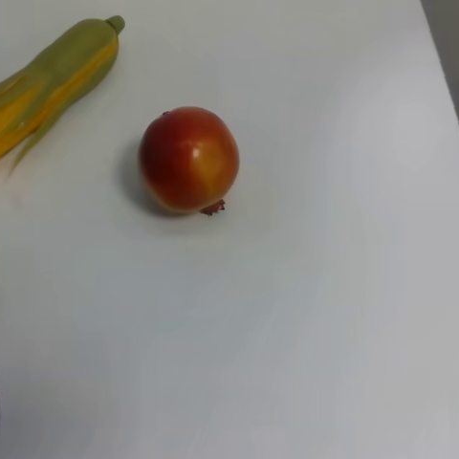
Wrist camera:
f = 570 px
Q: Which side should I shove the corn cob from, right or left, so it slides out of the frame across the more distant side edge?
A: left
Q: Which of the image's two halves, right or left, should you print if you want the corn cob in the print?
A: left
